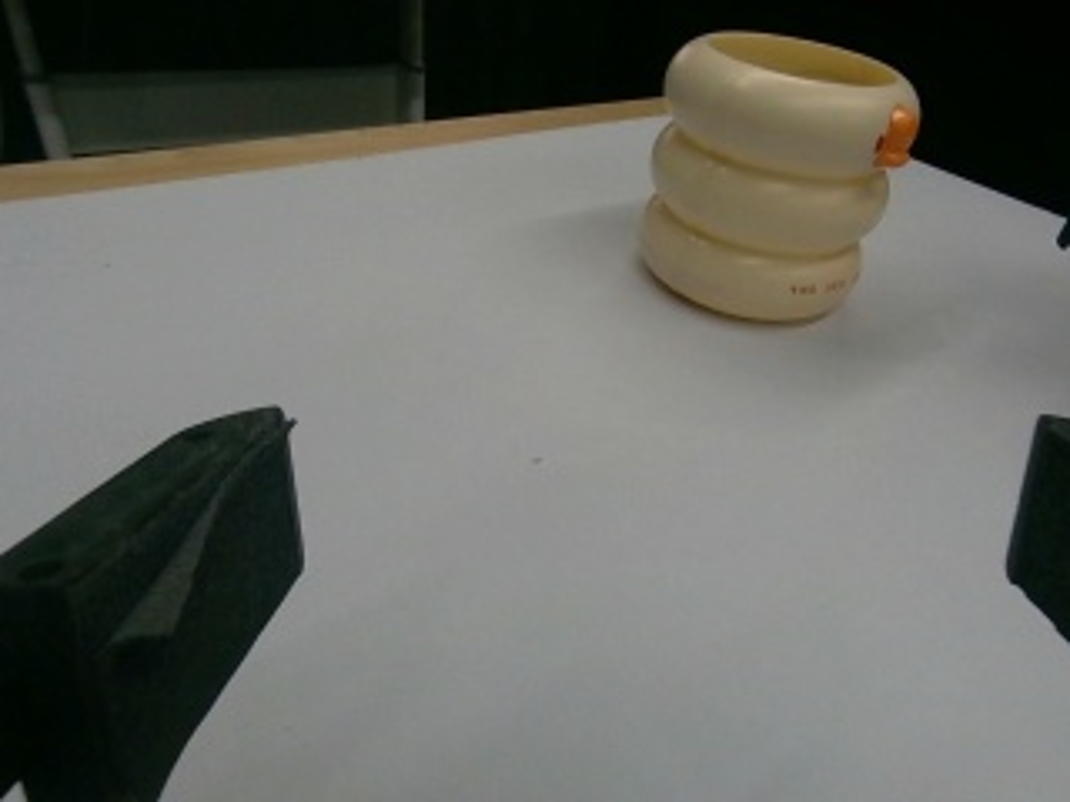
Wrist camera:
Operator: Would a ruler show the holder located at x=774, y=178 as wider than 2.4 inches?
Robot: Yes
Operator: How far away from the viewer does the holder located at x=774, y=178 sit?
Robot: Looks like 11.0 inches.
